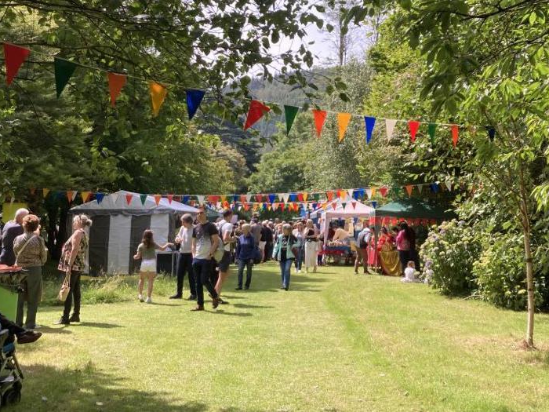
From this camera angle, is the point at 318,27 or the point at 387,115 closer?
the point at 318,27

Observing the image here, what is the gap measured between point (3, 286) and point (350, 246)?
56.6ft

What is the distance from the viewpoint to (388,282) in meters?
16.9

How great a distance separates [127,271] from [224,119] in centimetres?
1370

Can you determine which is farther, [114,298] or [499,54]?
[114,298]

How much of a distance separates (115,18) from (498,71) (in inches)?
144

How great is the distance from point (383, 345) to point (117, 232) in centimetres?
1310

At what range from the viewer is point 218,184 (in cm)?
4402

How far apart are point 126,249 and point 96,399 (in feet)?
47.6

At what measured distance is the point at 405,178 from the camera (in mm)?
24105

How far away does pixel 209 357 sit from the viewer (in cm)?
720

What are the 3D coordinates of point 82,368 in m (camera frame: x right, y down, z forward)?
(-1.97, 1.66, 6.52)

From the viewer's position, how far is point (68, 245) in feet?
31.8

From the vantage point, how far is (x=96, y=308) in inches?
453

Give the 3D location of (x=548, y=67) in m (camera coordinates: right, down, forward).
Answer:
(2.36, -1.20, 5.57)

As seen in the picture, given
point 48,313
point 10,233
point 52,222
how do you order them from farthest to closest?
1. point 52,222
2. point 48,313
3. point 10,233

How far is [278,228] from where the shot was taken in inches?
1077

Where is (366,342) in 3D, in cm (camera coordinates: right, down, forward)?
(119, 176, 830)

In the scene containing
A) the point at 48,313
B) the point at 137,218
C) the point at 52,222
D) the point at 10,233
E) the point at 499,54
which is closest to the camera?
the point at 499,54

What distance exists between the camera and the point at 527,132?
273 inches

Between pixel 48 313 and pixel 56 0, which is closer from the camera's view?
pixel 56 0

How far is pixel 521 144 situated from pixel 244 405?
4.80 metres

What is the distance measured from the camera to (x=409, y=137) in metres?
10.2
